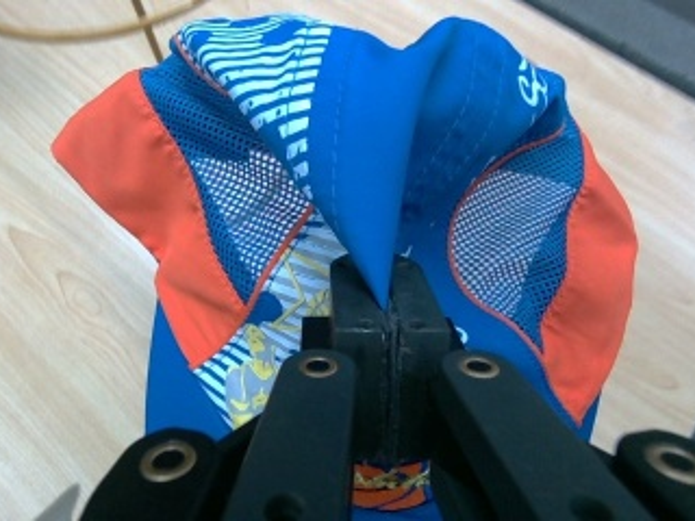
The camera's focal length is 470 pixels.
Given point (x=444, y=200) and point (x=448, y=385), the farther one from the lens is point (x=444, y=200).
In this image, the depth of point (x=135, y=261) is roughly 13 inches.
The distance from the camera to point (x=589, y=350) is 6 inches.
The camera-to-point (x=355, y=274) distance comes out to 4 inches.
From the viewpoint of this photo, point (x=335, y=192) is 4 inches away.
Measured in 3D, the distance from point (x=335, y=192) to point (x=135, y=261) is 11 inches.
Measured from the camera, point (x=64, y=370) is 12 inches away.
